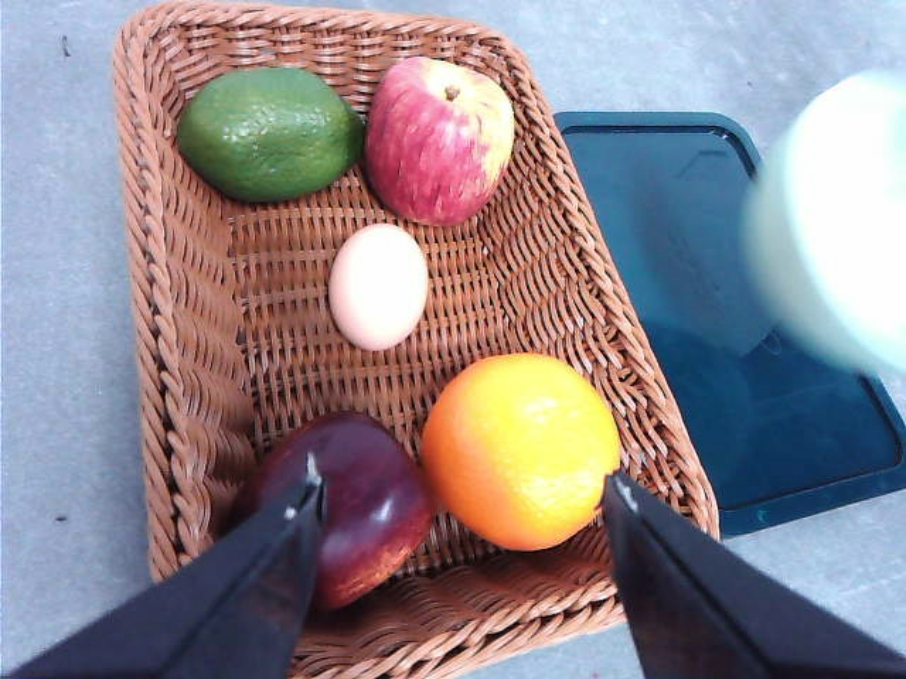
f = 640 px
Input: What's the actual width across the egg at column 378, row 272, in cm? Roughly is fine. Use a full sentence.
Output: For the egg at column 378, row 272, the width is 4 centimetres.
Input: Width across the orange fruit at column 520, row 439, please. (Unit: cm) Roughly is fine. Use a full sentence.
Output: The width across the orange fruit at column 520, row 439 works out to 7 centimetres.
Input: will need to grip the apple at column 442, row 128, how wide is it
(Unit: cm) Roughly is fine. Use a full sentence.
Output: The apple at column 442, row 128 has a width of 7 centimetres.
